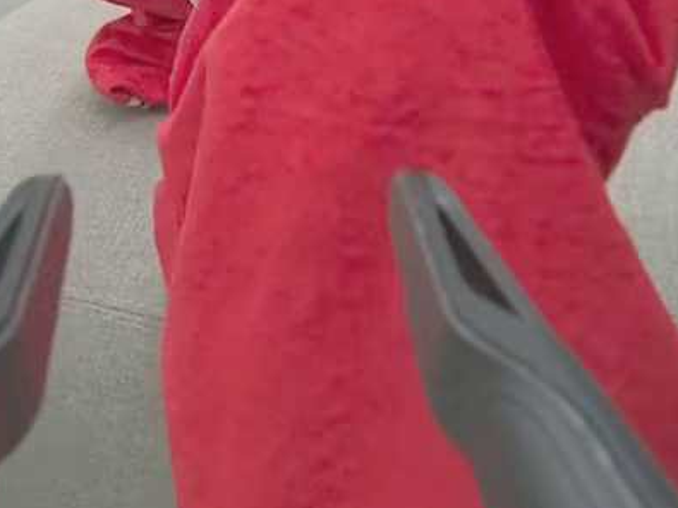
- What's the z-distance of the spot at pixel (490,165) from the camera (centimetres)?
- 15.7 centimetres
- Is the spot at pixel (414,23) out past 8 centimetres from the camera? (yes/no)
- yes
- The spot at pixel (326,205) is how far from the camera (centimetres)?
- 16.8 centimetres
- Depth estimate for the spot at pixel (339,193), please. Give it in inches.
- 6.6 inches
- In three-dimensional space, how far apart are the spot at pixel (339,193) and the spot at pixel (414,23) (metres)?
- 0.036 metres
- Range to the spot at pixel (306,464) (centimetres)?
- 19.0 centimetres
